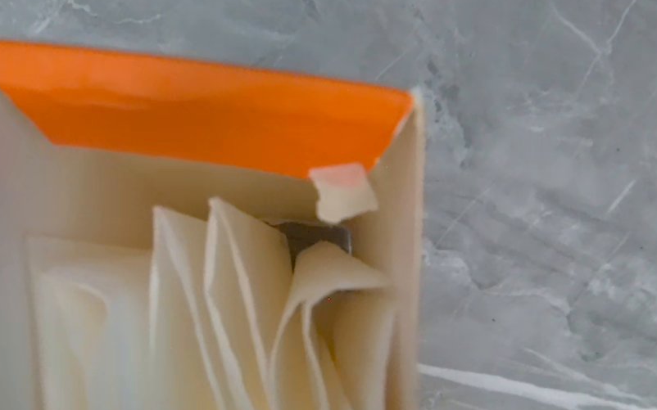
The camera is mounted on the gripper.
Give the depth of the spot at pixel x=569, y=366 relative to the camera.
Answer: 0.192 metres
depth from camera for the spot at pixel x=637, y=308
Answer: 0.197 metres
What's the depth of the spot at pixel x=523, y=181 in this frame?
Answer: 0.201 metres
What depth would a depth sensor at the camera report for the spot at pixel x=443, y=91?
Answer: 0.204 metres
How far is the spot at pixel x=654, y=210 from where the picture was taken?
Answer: 0.202 metres
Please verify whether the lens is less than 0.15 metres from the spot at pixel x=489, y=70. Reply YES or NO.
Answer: NO
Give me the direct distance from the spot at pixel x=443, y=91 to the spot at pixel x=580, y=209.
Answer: 0.060 metres
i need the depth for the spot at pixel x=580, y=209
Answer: 0.201 metres
